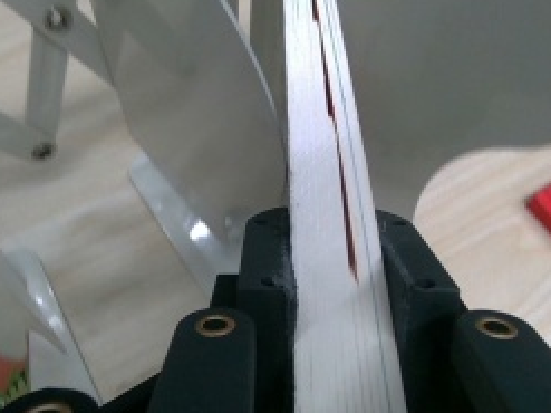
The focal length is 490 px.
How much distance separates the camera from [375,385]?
0.071 meters

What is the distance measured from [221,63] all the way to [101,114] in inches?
6.50

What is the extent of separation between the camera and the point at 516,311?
0.754 feet

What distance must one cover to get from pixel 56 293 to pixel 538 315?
0.226 m

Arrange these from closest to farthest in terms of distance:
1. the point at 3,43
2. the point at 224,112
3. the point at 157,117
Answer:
the point at 224,112 < the point at 157,117 < the point at 3,43

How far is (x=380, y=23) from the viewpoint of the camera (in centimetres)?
16.1

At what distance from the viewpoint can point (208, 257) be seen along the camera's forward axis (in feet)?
0.748

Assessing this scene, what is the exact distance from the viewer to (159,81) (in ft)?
0.532

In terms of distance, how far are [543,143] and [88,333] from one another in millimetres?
187

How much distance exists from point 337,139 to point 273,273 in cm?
4.4

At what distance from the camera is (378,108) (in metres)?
0.184

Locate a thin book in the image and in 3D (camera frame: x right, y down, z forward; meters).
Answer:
[324,173], at (0.011, -0.007, 0.104)

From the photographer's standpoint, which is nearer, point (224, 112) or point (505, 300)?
point (224, 112)

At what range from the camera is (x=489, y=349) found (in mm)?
65

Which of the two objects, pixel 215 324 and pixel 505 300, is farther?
pixel 505 300

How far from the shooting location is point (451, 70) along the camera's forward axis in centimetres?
14.7

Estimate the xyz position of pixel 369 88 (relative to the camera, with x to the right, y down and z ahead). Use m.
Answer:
(0.035, -0.044, 0.182)

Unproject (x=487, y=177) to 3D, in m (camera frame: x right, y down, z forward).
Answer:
(0.118, -0.016, 0.267)
